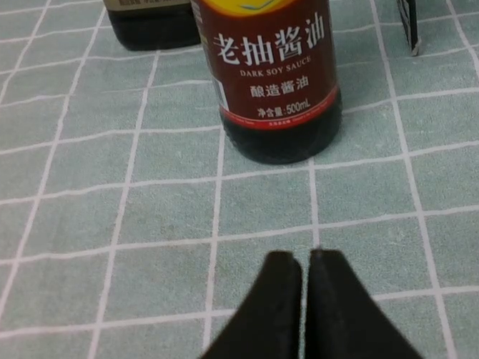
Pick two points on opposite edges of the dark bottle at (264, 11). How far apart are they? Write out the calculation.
Real size: about 5.9 cm
Edges: (197, 20), (328, 3)
Apparent size = sqrt((328 - 197)^2 + (20 - 3)^2) = 132 px
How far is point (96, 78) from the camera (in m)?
0.41
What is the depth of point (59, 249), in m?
0.31
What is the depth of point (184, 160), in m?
0.34
